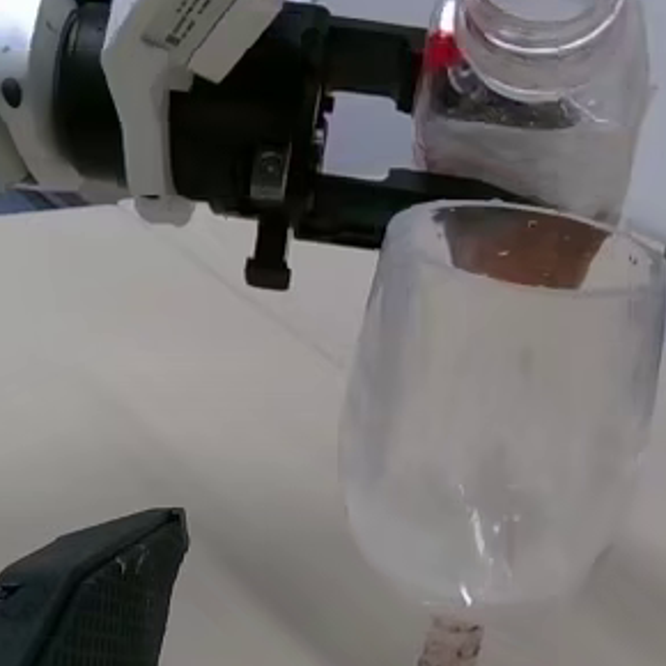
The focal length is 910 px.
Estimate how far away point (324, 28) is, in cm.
23.0
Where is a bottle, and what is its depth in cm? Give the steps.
Location: (536, 72)
Endpoints: (431, 25), (647, 80)
Size in the image = √((647 − 431)² + (80 − 25)²) = 223 px
Physical size ≈ 5.4 cm
Distance from the camera = focal length × physical size ÷ size in the image = 910 × 5.4 ÷ 223 = 22.0 cm
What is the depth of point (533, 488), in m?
0.189
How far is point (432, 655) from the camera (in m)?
0.227
